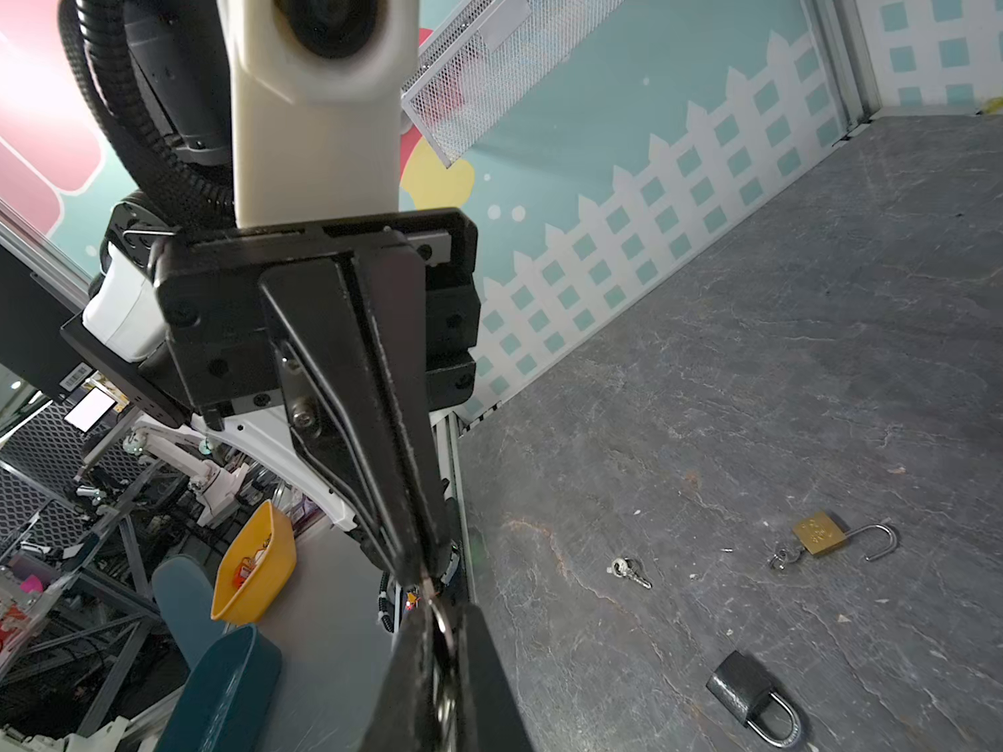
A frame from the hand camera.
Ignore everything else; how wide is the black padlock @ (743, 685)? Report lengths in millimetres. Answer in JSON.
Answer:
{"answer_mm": 30}
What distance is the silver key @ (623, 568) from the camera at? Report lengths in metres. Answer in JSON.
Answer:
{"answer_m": 0.412}
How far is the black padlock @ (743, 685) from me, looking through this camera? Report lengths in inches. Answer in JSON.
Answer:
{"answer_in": 11.5}
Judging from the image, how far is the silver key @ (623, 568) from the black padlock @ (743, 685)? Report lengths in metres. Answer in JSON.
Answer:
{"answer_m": 0.127}
